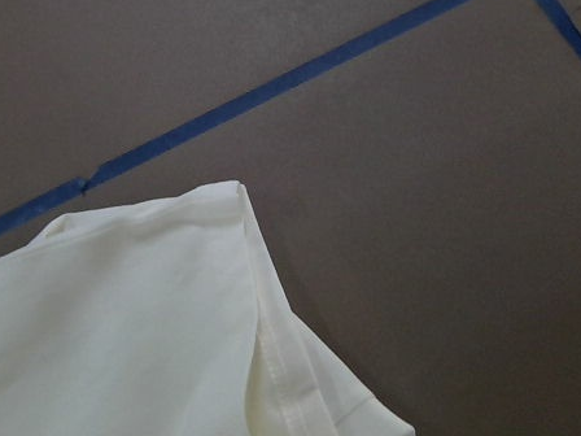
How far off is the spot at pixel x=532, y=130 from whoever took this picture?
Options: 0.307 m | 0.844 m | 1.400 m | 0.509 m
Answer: 0.307 m
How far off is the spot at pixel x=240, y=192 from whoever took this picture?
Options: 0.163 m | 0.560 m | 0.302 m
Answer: 0.302 m
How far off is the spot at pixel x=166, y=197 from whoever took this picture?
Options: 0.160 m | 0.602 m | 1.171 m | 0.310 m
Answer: 0.310 m
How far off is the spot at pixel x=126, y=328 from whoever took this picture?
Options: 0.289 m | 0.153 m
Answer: 0.289 m
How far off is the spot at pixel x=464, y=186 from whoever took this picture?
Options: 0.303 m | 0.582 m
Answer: 0.303 m
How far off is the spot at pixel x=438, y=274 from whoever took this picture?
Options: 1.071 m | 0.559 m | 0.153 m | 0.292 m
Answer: 0.292 m
